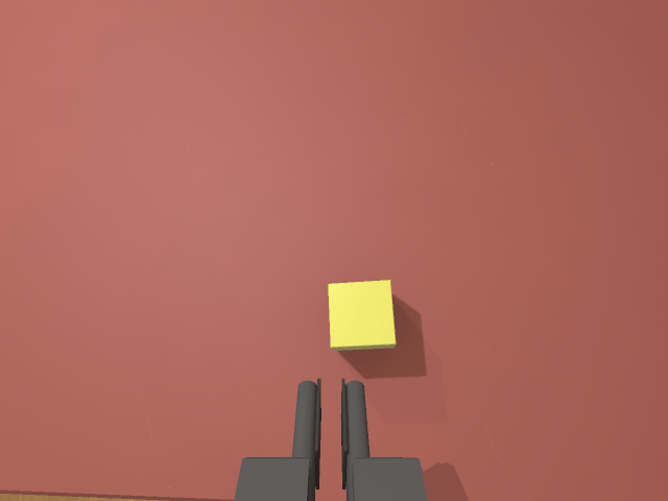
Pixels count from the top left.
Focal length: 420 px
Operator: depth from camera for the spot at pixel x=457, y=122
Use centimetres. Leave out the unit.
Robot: 22.1
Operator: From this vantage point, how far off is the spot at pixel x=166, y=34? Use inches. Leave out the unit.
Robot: 10.2
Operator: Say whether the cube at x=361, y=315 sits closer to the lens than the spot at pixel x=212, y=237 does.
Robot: Yes
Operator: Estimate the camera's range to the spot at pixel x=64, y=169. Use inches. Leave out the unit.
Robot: 9.4
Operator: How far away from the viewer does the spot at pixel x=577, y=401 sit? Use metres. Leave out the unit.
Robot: 0.178
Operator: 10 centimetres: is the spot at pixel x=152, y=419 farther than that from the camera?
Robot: Yes
